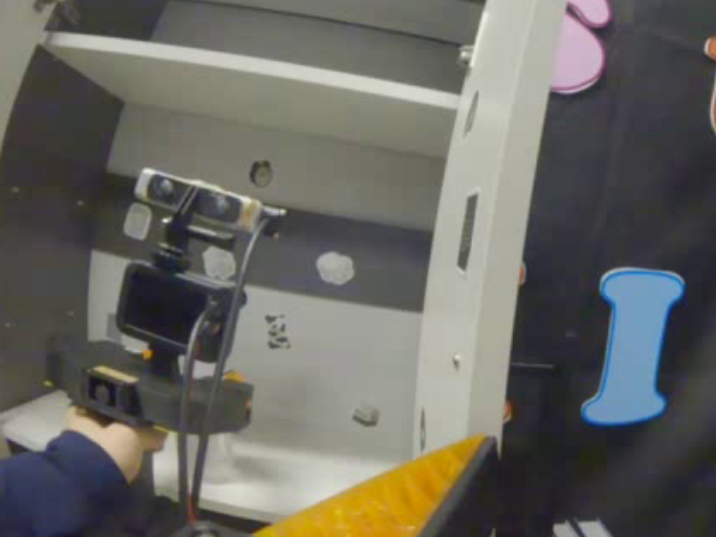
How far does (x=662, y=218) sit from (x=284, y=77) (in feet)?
2.07

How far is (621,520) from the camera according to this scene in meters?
0.81

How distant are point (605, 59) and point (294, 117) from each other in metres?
0.51

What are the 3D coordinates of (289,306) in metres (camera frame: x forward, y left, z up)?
(0.754, 0.097, -0.058)

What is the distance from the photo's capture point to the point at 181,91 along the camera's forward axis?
0.59 metres

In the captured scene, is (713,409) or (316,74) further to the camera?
(713,409)

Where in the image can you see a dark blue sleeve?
[11, 500]

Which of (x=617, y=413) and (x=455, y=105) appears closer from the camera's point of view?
(x=455, y=105)

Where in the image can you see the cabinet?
[293,81]

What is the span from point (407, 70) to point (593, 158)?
325mm

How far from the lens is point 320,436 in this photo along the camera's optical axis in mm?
764

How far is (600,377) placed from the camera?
0.79 meters

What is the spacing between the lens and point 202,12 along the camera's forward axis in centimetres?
70.4

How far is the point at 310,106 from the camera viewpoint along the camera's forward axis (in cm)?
55.7

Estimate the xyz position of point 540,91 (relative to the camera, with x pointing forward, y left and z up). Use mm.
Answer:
(209, -72, 84)

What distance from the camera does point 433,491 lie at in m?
0.13

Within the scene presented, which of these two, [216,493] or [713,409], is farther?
[713,409]

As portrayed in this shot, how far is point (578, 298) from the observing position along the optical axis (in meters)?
0.78

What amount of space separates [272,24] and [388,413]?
0.61 m
